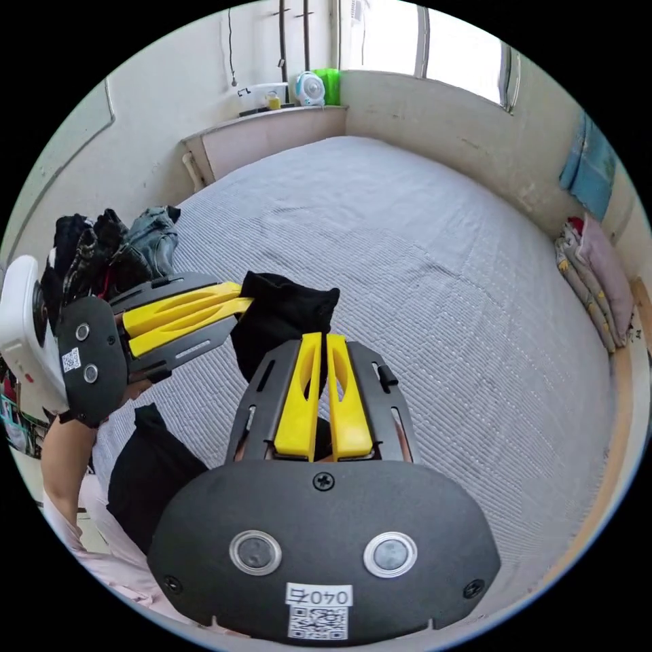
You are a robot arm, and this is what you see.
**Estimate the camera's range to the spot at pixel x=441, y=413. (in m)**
0.271 meters

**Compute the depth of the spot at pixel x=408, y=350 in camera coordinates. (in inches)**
12.6 inches

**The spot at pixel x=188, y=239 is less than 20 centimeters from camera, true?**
No

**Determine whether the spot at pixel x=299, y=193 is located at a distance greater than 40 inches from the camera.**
No

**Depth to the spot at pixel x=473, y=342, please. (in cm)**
32.2 centimeters

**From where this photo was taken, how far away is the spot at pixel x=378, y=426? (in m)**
0.064 meters

